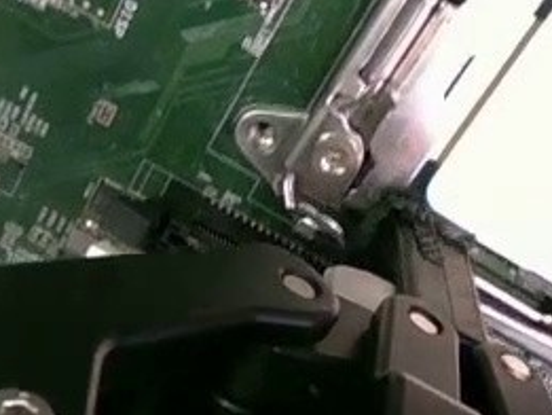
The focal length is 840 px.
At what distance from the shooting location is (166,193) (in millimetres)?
158

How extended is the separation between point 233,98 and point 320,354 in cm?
5.9

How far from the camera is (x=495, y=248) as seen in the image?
0.151 metres

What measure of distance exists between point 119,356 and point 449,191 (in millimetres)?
76

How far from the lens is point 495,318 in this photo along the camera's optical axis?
0.160 metres

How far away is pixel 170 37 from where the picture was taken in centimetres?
14.9

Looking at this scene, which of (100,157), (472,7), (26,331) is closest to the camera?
(26,331)

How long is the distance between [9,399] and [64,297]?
19 millimetres

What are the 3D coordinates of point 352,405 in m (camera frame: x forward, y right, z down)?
(0.109, 0.010, 0.026)

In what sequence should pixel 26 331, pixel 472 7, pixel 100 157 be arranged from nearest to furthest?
pixel 26 331 < pixel 472 7 < pixel 100 157

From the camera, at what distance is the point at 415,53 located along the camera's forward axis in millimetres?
140

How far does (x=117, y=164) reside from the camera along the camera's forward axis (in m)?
0.159

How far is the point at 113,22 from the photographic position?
0.491ft

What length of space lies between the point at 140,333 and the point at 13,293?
14mm

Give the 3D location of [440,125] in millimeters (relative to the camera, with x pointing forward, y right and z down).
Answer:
(144, 28, -14)

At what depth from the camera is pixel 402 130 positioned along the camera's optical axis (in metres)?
0.145

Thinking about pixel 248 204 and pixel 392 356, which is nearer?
pixel 392 356

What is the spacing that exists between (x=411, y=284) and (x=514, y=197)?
0.030 metres

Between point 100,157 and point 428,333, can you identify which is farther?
point 100,157

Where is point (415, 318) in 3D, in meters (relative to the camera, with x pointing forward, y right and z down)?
(0.118, 0.020, 0.016)

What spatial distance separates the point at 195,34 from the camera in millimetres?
149

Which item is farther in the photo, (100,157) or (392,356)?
(100,157)
